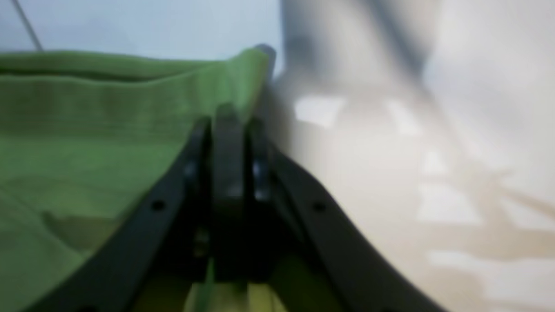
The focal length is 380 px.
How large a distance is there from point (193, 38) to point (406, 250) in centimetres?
10.5

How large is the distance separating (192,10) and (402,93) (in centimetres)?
6.4

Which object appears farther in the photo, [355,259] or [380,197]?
[380,197]

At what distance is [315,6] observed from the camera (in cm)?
10.4

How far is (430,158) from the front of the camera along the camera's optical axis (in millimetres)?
124

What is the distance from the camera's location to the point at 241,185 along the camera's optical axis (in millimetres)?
86

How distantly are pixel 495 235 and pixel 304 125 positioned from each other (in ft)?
0.258

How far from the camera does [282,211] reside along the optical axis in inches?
3.30

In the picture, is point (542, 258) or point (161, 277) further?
point (542, 258)

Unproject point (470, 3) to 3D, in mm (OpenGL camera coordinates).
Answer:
(48, 38, -103)

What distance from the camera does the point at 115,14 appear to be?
10.6 centimetres

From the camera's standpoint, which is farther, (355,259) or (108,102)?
(108,102)

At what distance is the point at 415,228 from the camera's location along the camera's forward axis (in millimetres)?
138

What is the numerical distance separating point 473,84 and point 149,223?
0.095 m

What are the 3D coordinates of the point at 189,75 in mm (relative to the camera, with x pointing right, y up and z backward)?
(-25, 23, -107)

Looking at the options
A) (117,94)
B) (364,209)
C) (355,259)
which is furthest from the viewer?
(364,209)

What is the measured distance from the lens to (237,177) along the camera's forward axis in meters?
0.087

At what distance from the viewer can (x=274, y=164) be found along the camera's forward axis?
0.314 feet

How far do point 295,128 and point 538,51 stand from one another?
0.218 ft

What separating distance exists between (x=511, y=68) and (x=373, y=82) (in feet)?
0.117

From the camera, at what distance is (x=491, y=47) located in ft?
0.355

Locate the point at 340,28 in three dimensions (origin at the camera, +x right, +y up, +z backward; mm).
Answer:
(16, 34, -106)

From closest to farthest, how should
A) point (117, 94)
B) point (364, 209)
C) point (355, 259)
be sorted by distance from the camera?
point (355, 259) < point (117, 94) < point (364, 209)
